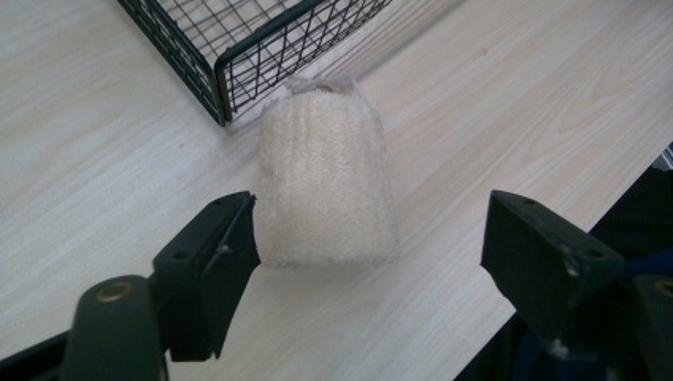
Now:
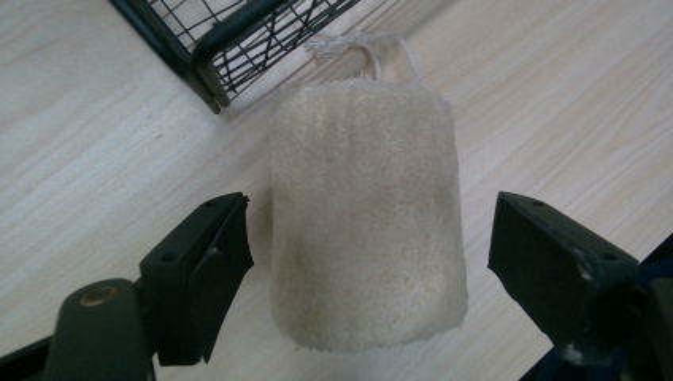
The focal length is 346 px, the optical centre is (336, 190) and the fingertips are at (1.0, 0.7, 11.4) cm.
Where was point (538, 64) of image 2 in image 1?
[459, 98]
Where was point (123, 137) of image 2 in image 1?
[156, 145]
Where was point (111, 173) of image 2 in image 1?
[146, 171]
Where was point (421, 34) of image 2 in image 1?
[369, 78]
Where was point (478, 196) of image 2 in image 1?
[422, 194]
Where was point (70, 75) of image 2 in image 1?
[125, 103]
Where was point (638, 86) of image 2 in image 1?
[541, 113]
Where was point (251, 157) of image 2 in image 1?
[246, 162]
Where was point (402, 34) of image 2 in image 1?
[355, 78]
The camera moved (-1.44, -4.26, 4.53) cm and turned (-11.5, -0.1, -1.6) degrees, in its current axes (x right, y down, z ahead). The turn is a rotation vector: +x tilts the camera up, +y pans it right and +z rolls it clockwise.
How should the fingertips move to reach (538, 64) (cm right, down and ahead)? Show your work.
In image 1: (459, 98)
Lens distortion: small
With the camera's turn undone = (459, 98) rotated by (11.5, 0.1, 1.6) degrees = (473, 22)
Shift in x = 473 - 538 = -65 px
Pixels from centre = 473 - 336 = 137 px
Depth = (focal length · move right - pixels from centre · move ahead) / shift = (346 · (-1.44) - 137 · 4.53) / (-65) = (-498.24 - 620.61) / (-65) = -1118.85 / (-65) = 17.2 cm
Right of the camera ≈ 10.2 cm
Down from the camera ≈ -6.4 cm
From the fingertips = (right, down, depth) - fingertips = (10.2, -6.4, 17.2) - (1.0, 0.7, 11.4) = (9.2, -7.1, 5.8) cm
Between the fingers? no
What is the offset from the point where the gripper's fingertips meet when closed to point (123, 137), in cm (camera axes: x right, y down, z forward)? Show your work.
In image 1: (156, 145)
Lens distortion: small
With the camera's turn undone = (156, 145) rotated by (11.5, 0.1, 1.6) degrees = (150, 66)
Shift in y = 66 - 137 = -71 px
Pixels from centre = 66 - 190 = -124 px
Depth = (focal length · move down - pixels from centre · move ahead) / shift = (346 · (-4.26) - (-124) · 4.53) / (-71) = (-1473.96 - (-561.72)) / (-71) = -912.24 / (-71) = 12.8 cm
Right of the camera = (x - centre x) · depth / focal length = (123 - 336) · 12.8 / 346 = -7.9 cm
Down from the camera = (y - centre y) · depth / focal length = (137 - 190) · 12.8 / 346 = -2.0 cm
From the fingertips = (right, down, depth) - fingertips = (-7.9, -2.0, 12.8) - (1.0, 0.7, 11.4) = (-8.9, -2.7, 1.4) cm
Between the fingers? no
